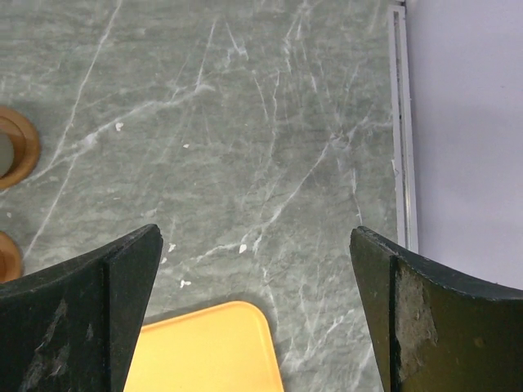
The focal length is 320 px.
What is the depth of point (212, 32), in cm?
39.6
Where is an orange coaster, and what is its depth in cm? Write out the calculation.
Position in the image: (20, 131)
Edges: (20, 113), (20, 180)
Apparent span = 180 - 113 = 67 px
True span ~ 7.1 cm
Depth = focal length * true span / apparent span = 320 * 7.1 / 67 = 33.9 cm
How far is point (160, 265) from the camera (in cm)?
34.4
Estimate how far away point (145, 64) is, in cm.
37.4
